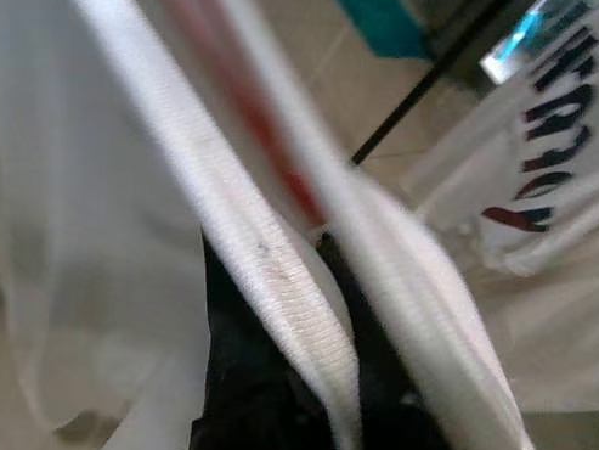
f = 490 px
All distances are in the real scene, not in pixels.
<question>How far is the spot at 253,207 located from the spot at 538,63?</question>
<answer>roughly 83.2 centimeters</answer>
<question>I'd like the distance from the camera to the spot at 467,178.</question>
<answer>roughly 80.9 centimeters</answer>
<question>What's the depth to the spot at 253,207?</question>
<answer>roughly 6.6 centimeters</answer>
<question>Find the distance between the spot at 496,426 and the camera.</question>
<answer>roughly 6.8 centimeters</answer>
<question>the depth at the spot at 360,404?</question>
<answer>roughly 6.7 centimeters</answer>
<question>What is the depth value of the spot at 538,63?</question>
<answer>roughly 76.3 centimeters</answer>
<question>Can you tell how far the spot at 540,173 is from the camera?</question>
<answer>roughly 66.4 centimeters</answer>
